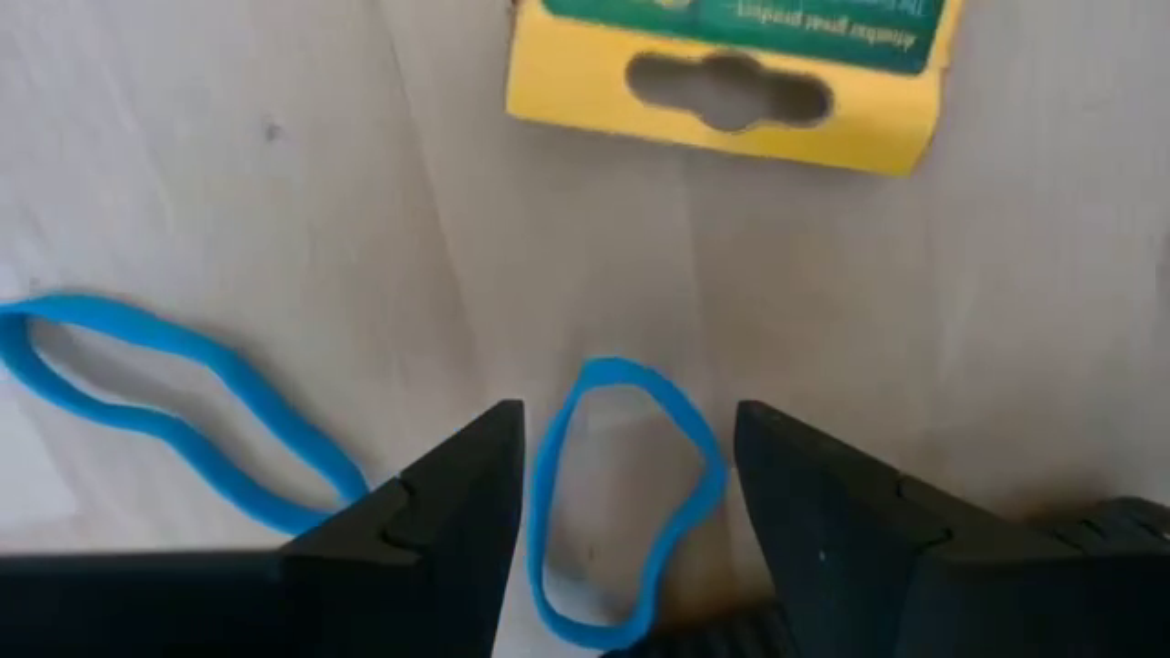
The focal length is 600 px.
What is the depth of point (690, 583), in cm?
13.9
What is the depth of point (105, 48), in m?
0.101
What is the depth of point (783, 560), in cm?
8.9
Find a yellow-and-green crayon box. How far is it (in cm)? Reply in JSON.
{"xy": [847, 53], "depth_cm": 9.3}
